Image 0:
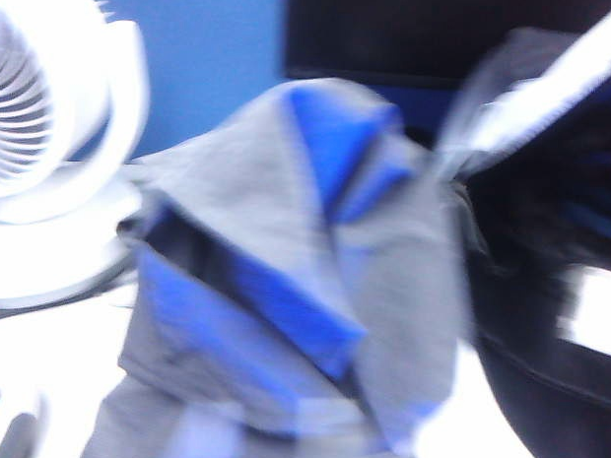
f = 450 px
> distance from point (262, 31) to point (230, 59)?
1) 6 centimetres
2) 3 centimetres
1
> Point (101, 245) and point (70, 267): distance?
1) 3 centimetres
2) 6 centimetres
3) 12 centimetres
1
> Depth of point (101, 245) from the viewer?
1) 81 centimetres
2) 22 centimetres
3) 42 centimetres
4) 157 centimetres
3
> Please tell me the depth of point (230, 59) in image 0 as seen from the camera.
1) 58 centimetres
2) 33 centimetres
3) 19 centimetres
1
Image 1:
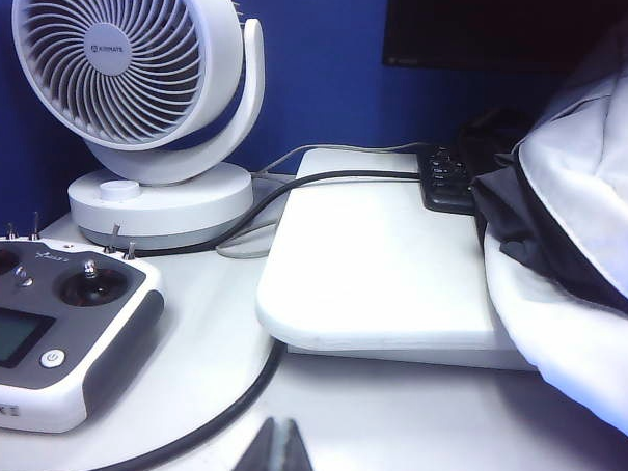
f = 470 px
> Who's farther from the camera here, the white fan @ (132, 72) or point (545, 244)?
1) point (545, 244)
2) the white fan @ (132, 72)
2
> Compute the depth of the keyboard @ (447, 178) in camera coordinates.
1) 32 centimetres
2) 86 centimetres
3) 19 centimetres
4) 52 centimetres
4
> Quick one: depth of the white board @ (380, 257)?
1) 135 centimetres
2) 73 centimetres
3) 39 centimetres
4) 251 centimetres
3
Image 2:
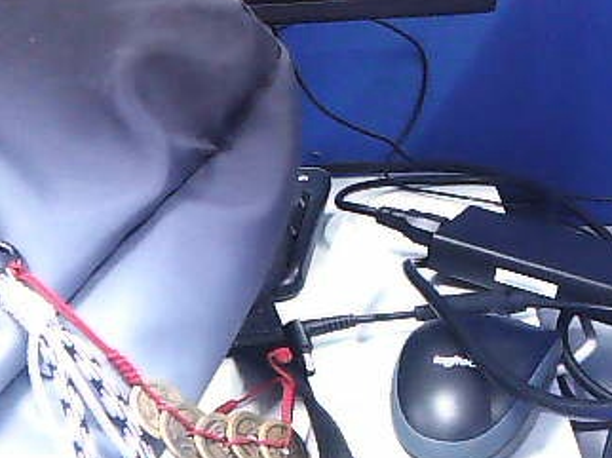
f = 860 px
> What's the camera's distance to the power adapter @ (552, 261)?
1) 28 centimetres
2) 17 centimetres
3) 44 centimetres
3
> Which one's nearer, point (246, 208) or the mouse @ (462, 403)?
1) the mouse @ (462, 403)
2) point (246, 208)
1
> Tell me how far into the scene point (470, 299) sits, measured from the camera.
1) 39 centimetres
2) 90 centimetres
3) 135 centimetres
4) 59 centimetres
1
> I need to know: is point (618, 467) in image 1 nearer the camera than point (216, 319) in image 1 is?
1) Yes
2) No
1
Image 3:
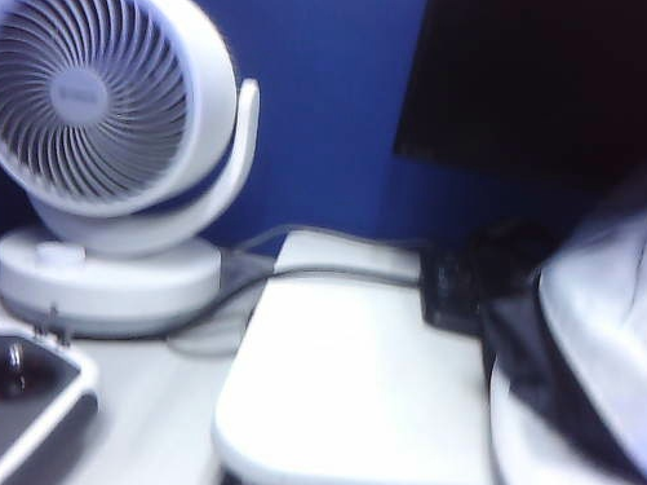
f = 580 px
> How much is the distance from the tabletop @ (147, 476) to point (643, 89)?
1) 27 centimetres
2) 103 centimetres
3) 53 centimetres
3
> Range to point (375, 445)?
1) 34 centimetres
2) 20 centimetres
1
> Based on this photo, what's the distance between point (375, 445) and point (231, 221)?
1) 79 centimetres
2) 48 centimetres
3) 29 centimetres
2
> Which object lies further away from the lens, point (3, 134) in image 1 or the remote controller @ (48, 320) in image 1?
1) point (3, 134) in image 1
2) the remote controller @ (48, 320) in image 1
1
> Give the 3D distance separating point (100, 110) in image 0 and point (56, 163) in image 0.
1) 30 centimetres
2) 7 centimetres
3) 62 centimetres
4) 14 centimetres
2
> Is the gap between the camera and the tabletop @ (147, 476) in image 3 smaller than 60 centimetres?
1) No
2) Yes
2
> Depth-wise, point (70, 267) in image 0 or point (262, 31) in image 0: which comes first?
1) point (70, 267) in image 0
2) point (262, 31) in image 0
1
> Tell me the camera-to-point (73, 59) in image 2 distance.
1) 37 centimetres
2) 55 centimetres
1
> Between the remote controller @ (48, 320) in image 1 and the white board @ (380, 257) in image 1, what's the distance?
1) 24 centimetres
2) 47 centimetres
1
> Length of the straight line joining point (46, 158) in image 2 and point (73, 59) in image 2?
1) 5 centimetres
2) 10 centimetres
1
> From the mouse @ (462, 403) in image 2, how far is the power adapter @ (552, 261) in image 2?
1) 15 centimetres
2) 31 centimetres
1
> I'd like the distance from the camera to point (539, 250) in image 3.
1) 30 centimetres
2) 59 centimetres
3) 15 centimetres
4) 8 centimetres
2
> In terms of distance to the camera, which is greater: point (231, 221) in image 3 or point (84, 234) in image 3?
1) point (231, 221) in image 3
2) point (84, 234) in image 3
1
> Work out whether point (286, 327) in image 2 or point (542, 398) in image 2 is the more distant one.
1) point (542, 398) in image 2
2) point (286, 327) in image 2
2
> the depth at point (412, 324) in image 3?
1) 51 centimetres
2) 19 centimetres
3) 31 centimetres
1
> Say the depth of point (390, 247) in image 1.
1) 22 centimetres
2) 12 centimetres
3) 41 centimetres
3
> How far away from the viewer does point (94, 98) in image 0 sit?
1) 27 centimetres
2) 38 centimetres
2
